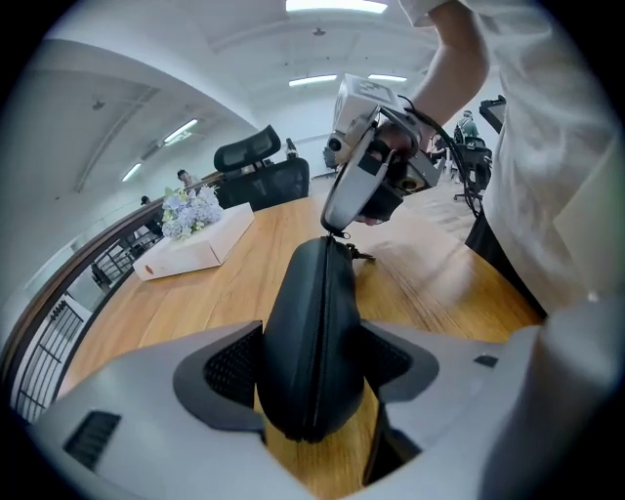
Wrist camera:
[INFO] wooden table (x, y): <226, 292>
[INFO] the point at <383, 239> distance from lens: 224 millimeters.
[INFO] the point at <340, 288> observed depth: 114 millimeters.
